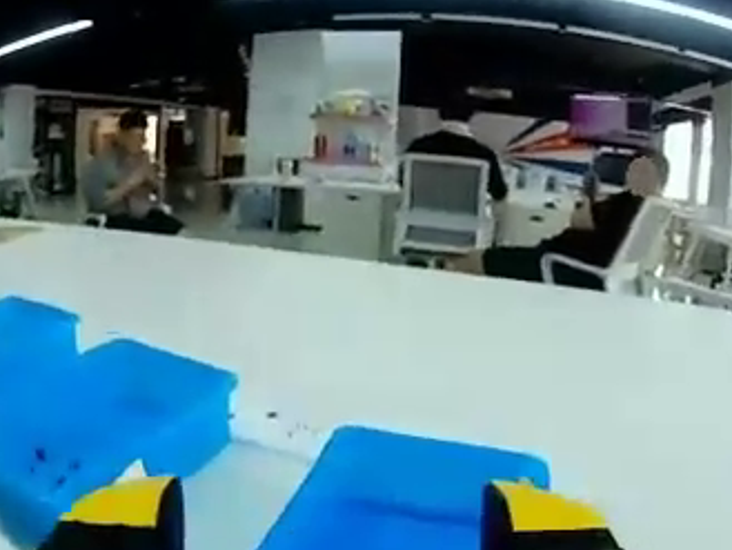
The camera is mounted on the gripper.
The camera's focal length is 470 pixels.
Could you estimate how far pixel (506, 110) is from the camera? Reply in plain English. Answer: I'd estimate 15.0 ft.
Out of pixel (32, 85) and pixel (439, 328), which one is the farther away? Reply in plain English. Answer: Looks like pixel (32, 85).
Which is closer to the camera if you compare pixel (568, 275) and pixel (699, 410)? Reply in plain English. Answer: Pixel (699, 410) is closest.
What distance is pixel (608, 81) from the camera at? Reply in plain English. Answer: Around 14.3 ft.
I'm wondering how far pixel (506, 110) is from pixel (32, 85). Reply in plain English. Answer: They're about 16.4 ft apart.
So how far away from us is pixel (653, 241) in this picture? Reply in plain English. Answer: It's about 6.0 ft away.
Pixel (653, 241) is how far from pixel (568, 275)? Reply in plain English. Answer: Estimated: 1.4 ft.
